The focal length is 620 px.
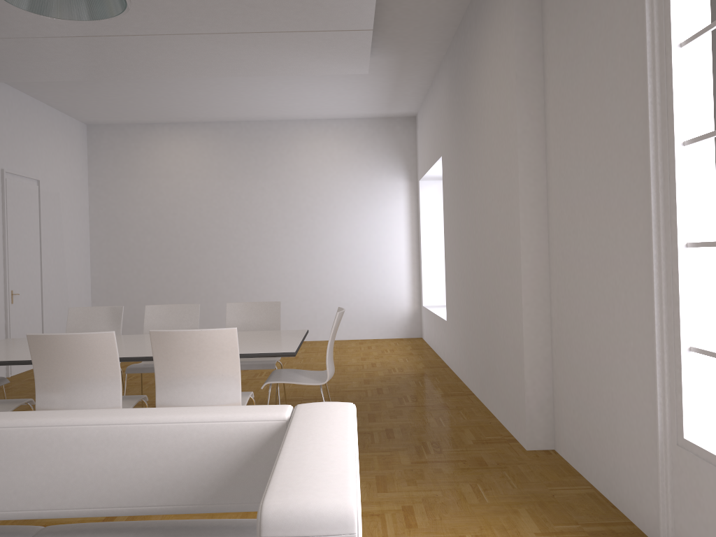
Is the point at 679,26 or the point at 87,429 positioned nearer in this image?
the point at 87,429

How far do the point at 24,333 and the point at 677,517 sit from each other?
7489 millimetres

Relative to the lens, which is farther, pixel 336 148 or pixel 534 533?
pixel 336 148

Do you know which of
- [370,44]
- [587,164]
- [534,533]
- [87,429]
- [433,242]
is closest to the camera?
[87,429]

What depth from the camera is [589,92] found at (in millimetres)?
3293

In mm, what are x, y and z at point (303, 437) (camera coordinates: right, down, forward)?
(-133, 440, 1500)

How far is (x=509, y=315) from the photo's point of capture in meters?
4.38

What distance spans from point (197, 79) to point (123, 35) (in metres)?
1.98

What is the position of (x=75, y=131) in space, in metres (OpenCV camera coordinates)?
(-4.25, -1.86, 9.32)

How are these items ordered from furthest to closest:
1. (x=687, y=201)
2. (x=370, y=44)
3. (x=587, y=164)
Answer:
(x=370, y=44) → (x=587, y=164) → (x=687, y=201)

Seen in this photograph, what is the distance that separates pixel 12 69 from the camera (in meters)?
6.37

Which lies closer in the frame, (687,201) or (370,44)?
(687,201)

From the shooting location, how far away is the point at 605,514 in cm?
303

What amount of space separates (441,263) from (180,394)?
6610 mm

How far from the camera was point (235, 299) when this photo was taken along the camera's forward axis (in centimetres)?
977

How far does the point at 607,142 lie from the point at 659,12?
0.70 m

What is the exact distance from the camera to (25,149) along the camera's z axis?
786cm

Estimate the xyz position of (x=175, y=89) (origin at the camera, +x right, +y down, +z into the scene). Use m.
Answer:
(-2.32, -2.12, 7.88)

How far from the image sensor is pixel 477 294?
5471 millimetres

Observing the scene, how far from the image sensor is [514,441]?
4.24m

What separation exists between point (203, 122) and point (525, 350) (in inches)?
286

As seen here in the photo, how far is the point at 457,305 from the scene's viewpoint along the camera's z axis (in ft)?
21.3

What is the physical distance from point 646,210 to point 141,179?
8508mm
